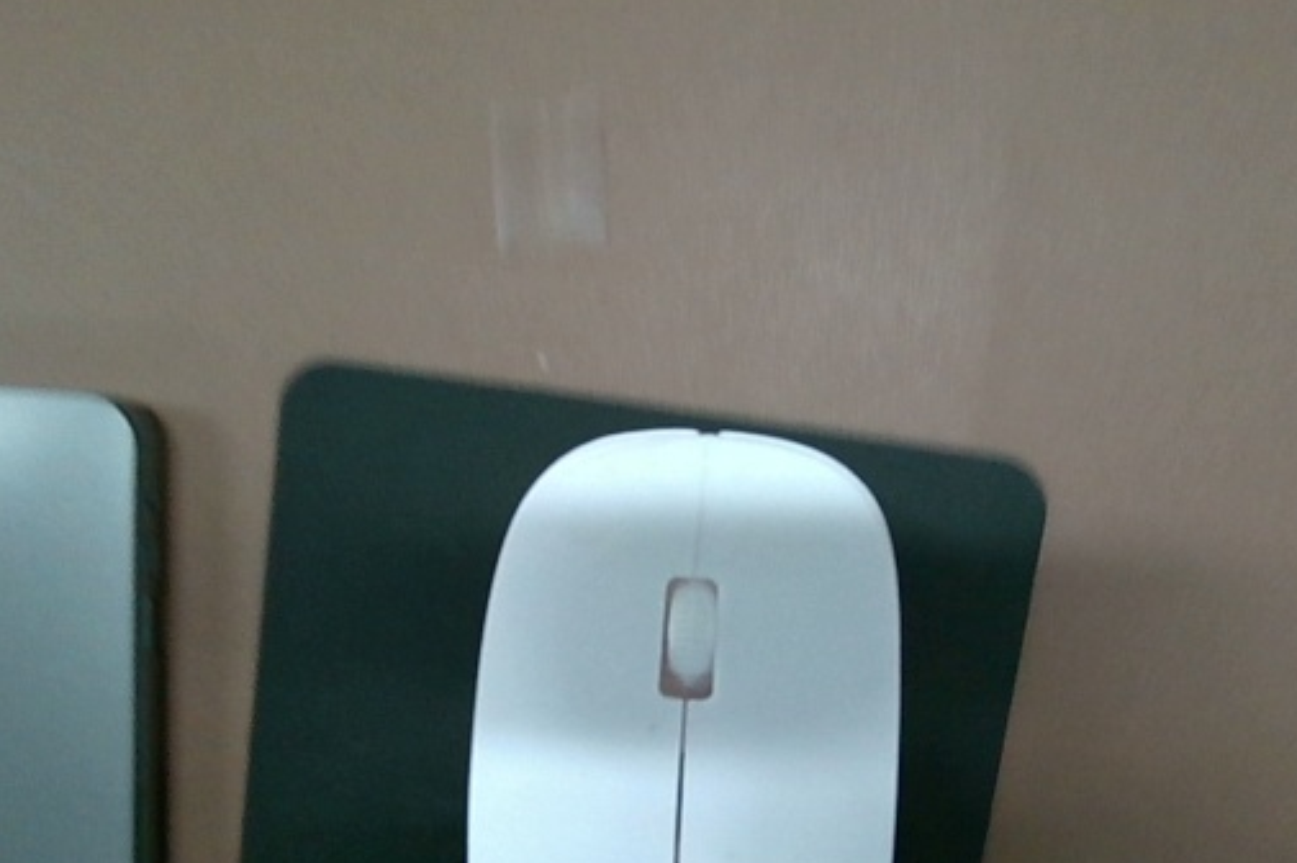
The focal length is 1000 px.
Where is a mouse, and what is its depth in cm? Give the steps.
Pixel: (687, 769)
Endpoints: (468, 785), (897, 785)
Size in pixels = 897 - 468 = 429 px
Actual size: about 5.9 cm
Distance from the camera = focal length * actual size / size in pixels = 1000 * 5.9 / 429 = 13.8 cm
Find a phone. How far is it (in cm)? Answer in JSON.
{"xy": [34, 481], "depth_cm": 20.5}
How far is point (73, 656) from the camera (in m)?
0.21
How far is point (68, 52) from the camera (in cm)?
20.8
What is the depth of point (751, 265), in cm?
20.5
